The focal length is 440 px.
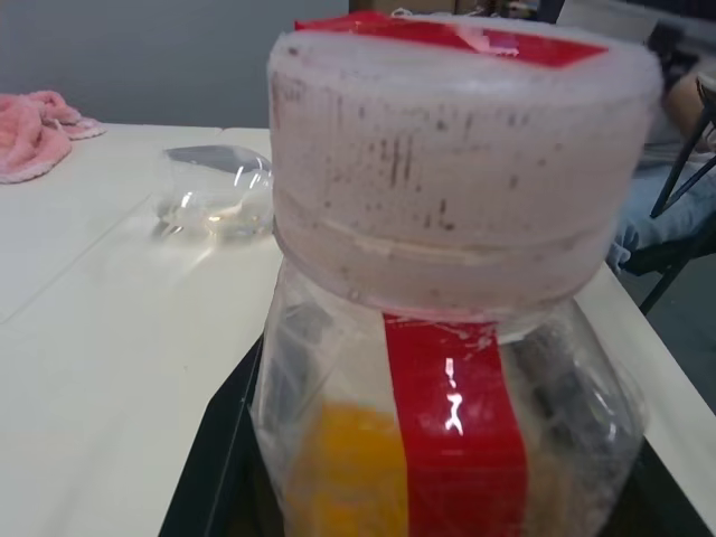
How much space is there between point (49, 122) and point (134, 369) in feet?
1.61

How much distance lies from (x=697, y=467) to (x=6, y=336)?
1.244 feet

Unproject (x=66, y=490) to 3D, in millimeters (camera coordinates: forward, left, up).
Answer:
(184, 123, -92)

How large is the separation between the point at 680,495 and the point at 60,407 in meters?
0.25

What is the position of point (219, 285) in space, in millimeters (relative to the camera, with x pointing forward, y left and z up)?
(308, 97, -10)

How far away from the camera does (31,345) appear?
0.840 ft

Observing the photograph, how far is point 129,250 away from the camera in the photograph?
0.35 meters

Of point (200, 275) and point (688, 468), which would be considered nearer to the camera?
point (688, 468)

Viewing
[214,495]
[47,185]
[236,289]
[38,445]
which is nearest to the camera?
[214,495]

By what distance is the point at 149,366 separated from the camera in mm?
243

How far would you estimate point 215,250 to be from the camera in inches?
13.63

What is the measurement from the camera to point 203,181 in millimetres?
357

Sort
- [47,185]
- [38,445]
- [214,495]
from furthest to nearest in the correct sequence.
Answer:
[47,185] > [38,445] > [214,495]

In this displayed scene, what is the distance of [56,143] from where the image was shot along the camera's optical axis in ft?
1.73

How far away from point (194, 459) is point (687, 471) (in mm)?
235

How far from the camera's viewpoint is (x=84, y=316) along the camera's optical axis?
278 mm

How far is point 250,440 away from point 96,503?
0.16 meters

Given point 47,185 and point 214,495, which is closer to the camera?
point 214,495

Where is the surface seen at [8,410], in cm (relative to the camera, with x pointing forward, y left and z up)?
(21.7, 17.4, -6.9)

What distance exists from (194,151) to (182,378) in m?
0.20

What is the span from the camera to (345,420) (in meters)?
0.07

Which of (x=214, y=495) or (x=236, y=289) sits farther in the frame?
(x=236, y=289)

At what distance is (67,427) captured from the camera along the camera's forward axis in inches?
8.22
